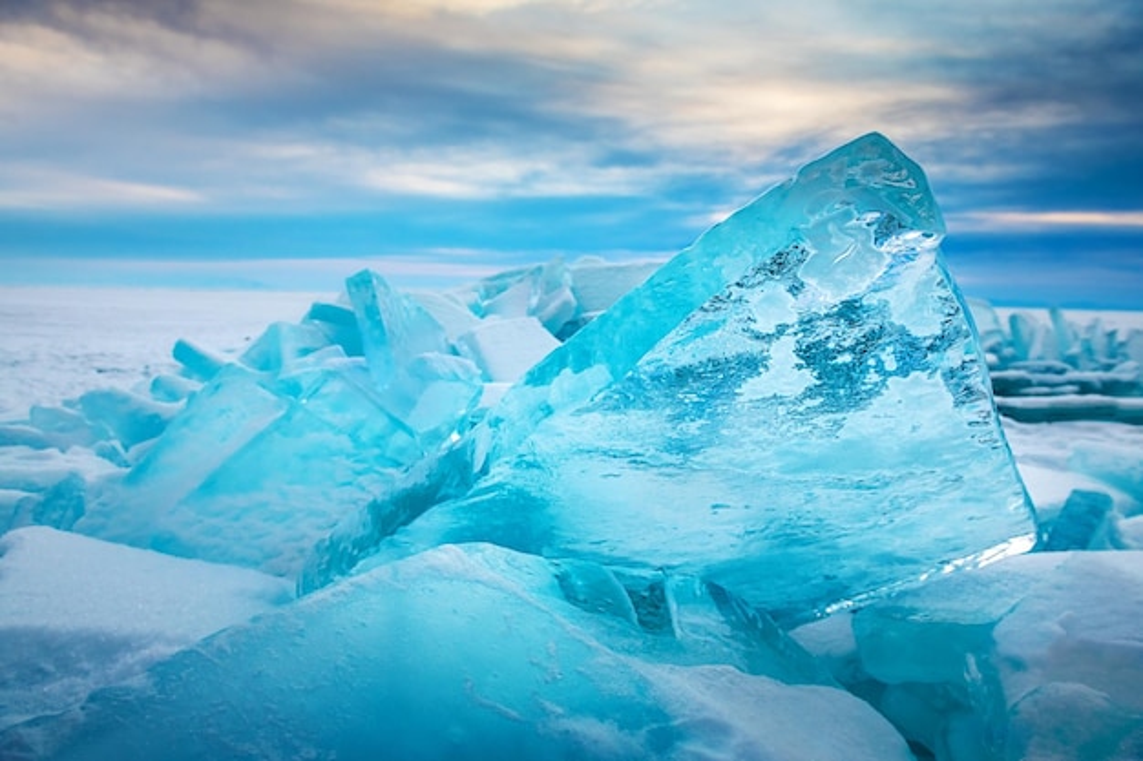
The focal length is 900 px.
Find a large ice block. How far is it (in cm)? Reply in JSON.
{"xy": [764, 409], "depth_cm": 166.6}
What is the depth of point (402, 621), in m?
1.510
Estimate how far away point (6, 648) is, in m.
1.668
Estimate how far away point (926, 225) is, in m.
1.559
